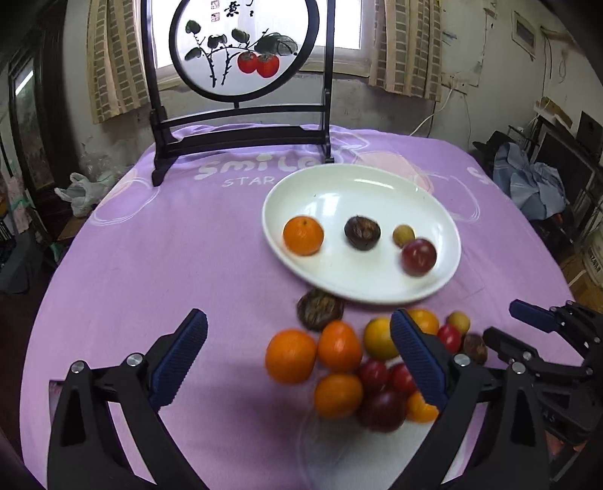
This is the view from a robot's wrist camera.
### Is the orange at [303, 235] broader than 70mm?
nope

### Does the dark brown fruit at [362, 233] have a width larger than 70mm?
nope

### Pretend the robot grabs the red fruit at [418, 257] and brings it to the orange at [303, 235]. Does the gripper carry it left or right in the frame?
left

### The black-framed screen remains still. In the picture, must the small yellow fruit at [403, 235] travel down or up to get to it?
up

